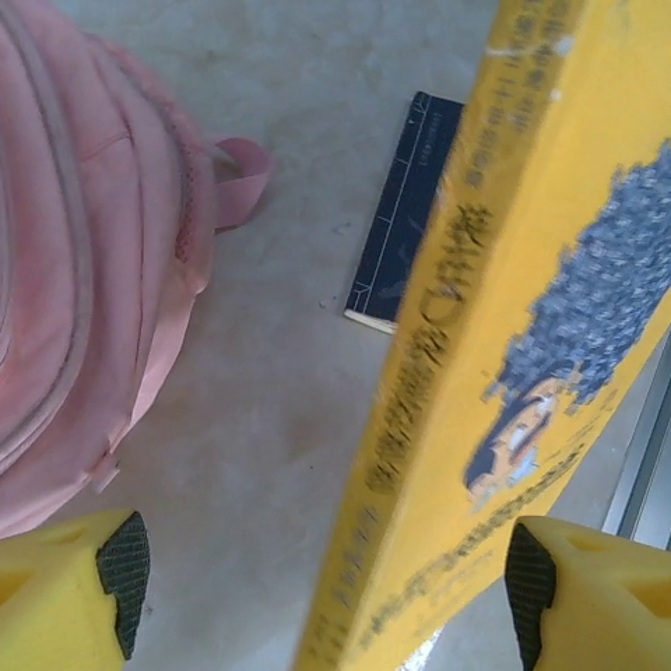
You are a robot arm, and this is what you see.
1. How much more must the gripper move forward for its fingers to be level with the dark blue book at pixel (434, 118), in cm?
33.8 centimeters
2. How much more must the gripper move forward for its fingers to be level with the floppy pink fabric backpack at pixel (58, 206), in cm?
14.6 centimeters
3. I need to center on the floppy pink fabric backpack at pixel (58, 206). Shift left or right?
left
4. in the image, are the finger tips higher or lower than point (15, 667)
higher
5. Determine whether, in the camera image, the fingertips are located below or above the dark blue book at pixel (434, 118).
below
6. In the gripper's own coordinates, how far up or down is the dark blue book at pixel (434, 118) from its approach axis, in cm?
up by 4.4 centimeters
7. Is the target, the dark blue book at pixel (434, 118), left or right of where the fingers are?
right
